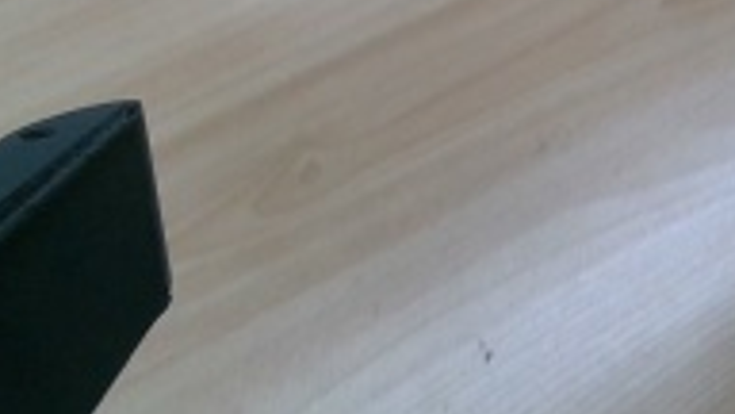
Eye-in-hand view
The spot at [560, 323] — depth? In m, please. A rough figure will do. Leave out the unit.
0.27
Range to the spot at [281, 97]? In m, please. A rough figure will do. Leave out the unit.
0.32
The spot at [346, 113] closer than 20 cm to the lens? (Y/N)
N
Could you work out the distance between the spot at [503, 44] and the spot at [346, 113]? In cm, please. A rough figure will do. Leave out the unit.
7
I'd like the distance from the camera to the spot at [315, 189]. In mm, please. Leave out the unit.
302
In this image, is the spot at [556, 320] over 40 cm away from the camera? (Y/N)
N
